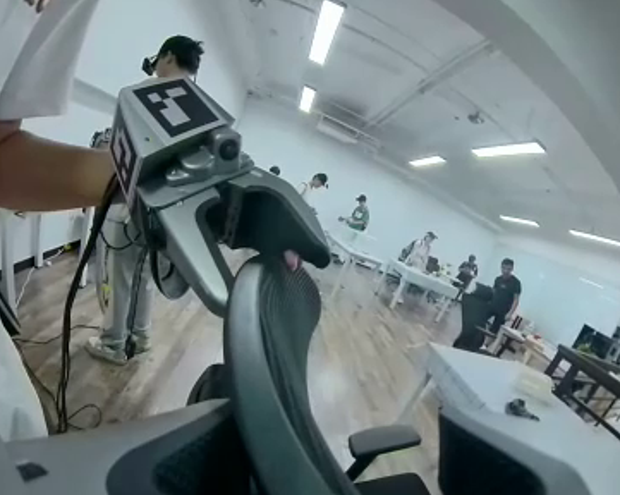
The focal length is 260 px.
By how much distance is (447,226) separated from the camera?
18.549 ft

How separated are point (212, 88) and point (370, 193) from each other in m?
3.711

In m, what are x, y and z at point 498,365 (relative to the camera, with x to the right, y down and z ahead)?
(1.043, 0.641, 1.118)

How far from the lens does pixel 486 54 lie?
2017mm

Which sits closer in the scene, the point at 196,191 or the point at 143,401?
the point at 196,191

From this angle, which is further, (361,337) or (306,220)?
(361,337)

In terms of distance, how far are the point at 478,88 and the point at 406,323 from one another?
3.472 metres

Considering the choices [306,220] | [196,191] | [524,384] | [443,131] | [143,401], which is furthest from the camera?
[443,131]

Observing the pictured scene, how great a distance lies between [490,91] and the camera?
2.690 m

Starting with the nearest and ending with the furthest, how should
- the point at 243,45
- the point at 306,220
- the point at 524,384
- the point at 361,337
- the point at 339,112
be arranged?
the point at 306,220 < the point at 524,384 < the point at 361,337 < the point at 243,45 < the point at 339,112

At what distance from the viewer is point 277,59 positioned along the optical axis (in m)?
3.946

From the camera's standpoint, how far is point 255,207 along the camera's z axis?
0.241 metres

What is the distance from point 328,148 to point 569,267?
5.967m

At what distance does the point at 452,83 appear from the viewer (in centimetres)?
293.3

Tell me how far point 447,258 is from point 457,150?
250.6cm

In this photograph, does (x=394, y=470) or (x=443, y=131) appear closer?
(x=394, y=470)

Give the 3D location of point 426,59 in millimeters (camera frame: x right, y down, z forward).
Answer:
(1338, -2338, 2640)

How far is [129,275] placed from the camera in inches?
46.90

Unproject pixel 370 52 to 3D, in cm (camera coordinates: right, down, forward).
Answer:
(73.2, -265.1, 305.1)

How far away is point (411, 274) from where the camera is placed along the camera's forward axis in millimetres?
3947

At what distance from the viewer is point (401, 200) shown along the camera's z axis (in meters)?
5.683

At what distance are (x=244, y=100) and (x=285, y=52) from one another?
211.8cm

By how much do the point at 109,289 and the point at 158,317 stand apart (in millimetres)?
678
